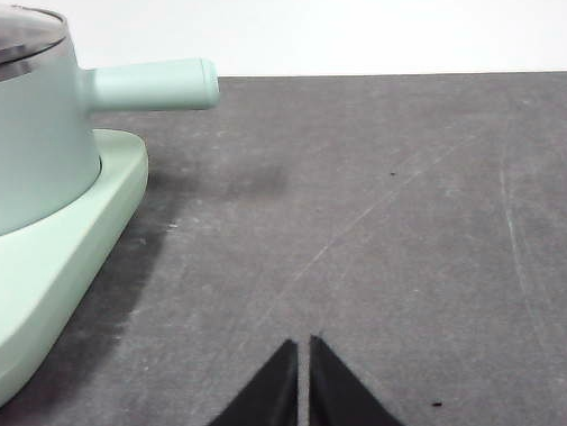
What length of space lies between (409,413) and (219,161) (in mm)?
308

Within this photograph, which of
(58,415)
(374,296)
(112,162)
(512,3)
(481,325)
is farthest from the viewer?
(512,3)

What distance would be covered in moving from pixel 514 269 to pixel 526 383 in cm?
9.7

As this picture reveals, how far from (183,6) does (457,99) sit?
1.196 feet

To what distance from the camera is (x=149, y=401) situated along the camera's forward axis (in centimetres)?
25.0

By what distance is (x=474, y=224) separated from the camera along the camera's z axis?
0.375 metres

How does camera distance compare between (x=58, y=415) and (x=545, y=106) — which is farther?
(x=545, y=106)

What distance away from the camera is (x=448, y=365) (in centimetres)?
26.1

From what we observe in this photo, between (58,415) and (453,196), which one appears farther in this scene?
(453,196)

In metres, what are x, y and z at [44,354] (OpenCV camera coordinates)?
(-0.115, 0.069, 0.247)

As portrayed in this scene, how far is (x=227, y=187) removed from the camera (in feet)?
1.439

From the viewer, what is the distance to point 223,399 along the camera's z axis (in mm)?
250

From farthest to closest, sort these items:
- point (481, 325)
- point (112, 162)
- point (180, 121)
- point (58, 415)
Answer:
point (180, 121) > point (112, 162) > point (481, 325) > point (58, 415)

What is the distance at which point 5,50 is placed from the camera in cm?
25.7

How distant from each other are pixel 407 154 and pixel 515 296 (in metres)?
0.207

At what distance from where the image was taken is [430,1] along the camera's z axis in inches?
25.58

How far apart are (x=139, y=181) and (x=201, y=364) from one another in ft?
0.497

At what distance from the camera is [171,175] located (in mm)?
459

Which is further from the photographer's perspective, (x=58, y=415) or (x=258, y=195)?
(x=258, y=195)

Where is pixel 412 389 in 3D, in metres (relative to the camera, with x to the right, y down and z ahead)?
(0.065, 0.089, 0.249)

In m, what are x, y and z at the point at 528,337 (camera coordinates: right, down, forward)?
(0.136, 0.070, 0.276)

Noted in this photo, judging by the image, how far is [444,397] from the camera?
0.245 meters

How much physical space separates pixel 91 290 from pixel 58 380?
0.238ft
